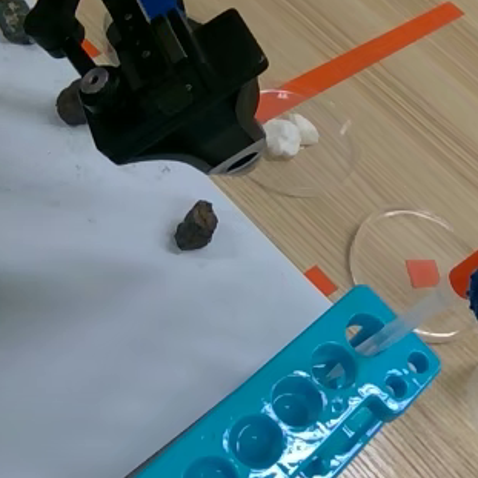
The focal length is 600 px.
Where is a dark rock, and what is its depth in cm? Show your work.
Position in the image: (197, 228)
Opposite edges: (183, 249), (212, 208)
Size in the image = √((212 - 183)² + (249 - 208)²) = 50 px
Actual size ≈ 2.7 cm
Distance from the camera = focal length · actual size / size in the image = 600 · 2.7 / 50 = 32.4 cm
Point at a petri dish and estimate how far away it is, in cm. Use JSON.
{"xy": [320, 168], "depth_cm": 39.0}
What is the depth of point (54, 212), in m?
0.316
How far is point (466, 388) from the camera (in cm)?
33.4
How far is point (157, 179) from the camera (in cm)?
34.7
